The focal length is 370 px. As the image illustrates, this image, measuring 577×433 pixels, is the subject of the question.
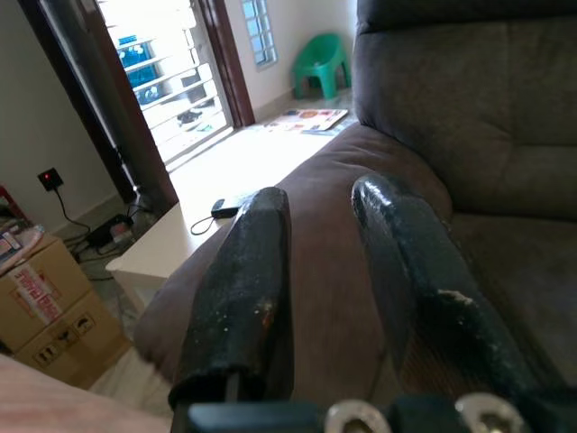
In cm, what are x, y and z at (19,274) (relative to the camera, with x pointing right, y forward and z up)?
(-64.8, 87.4, -16.5)

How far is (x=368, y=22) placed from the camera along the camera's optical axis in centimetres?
71.3

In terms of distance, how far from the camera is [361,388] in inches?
15.15

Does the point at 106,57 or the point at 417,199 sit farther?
the point at 106,57

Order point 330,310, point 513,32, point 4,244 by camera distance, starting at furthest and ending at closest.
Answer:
point 4,244
point 513,32
point 330,310

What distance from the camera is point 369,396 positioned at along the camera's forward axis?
0.397 meters

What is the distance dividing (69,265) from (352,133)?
2.672ft

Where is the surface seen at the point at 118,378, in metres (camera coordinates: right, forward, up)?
(-0.493, 1.054, -0.505)

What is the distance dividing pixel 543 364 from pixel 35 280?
1.089 meters

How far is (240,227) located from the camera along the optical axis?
0.237 feet

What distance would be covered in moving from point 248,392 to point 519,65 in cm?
68.1

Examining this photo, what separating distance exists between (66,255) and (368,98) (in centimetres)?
86.1

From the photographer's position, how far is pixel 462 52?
60.7 cm

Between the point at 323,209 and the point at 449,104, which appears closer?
the point at 323,209

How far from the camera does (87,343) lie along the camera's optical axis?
101.7 cm

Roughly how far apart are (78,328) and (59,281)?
0.150 m

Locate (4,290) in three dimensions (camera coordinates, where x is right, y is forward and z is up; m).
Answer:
(-0.667, 0.853, -0.198)

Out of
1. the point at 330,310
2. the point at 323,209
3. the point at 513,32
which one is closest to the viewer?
the point at 330,310

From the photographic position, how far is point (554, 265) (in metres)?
0.496

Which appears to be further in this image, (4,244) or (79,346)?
(79,346)

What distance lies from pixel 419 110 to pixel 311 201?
0.941 ft

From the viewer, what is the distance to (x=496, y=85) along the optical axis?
1.924 feet

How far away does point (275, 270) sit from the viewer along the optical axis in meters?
0.063
